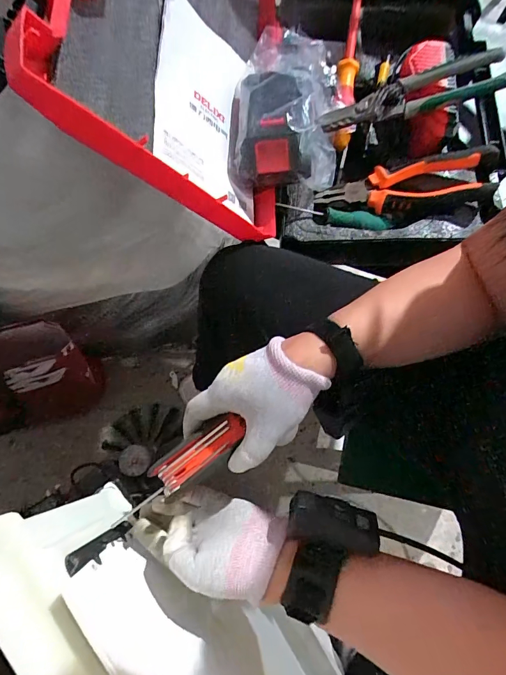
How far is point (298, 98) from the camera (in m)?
0.393
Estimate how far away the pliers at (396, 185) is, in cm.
44.0
